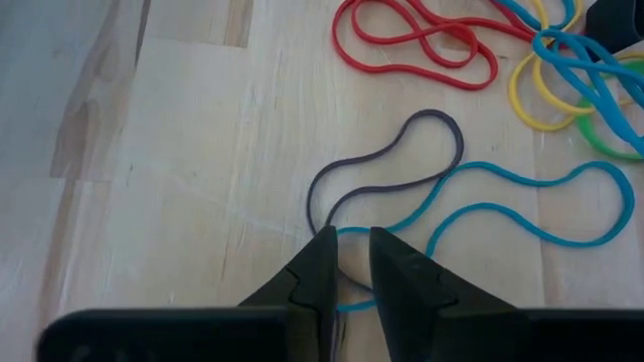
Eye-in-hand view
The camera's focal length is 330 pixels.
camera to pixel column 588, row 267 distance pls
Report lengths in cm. 14 cm
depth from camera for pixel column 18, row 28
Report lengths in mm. 132 mm
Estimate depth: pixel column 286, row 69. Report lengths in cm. 14 cm
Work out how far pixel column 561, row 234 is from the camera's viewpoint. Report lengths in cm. 14 cm
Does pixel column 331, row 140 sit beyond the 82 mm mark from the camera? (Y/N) Y
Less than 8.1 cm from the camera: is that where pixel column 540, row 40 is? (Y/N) N
